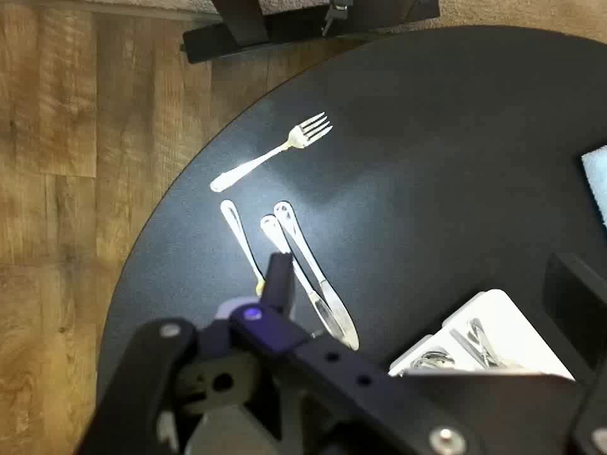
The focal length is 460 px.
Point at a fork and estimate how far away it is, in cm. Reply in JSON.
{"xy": [306, 133], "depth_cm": 58.1}
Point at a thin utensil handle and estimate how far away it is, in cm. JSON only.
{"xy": [227, 206], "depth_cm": 58.9}
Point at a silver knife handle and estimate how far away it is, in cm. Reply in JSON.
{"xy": [284, 210], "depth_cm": 59.5}
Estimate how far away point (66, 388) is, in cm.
142.5
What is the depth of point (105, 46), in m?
1.274
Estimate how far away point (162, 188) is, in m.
1.346
